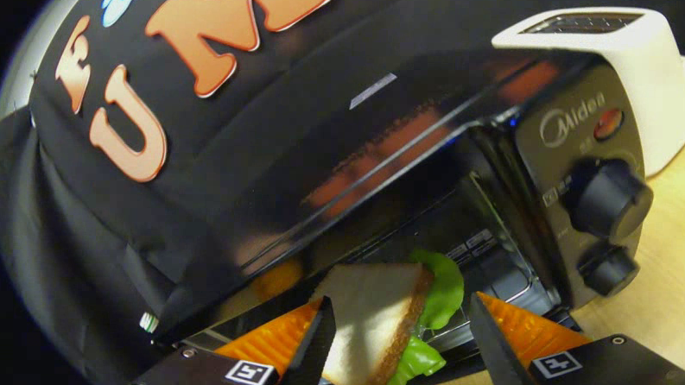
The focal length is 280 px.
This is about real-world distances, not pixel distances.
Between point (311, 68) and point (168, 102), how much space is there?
33.9 centimetres

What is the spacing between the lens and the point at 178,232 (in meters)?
0.717

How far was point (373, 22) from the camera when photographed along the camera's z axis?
1.393 feet

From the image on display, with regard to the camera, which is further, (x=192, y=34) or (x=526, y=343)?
(x=192, y=34)

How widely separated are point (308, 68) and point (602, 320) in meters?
0.569

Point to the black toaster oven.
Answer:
(455, 156)

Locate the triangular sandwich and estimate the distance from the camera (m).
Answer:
(377, 325), 0.132 m

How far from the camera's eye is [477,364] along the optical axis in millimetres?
140

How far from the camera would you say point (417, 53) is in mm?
452

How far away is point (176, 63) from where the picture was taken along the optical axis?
464 millimetres

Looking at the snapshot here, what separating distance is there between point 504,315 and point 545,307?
0.068 meters

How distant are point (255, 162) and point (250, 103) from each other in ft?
0.479

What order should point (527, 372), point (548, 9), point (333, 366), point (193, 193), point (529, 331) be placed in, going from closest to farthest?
point (527, 372) < point (529, 331) < point (333, 366) < point (548, 9) < point (193, 193)

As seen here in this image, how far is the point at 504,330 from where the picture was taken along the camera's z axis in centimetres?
8.5

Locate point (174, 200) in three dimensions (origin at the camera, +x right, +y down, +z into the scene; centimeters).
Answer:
(-45.0, 2.8, 65.8)

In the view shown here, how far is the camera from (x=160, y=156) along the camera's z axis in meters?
0.590

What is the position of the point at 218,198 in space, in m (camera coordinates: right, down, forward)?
(-0.306, 0.017, 0.646)

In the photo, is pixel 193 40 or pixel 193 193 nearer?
pixel 193 40

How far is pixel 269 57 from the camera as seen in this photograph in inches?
18.37

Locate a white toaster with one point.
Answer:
(633, 71)
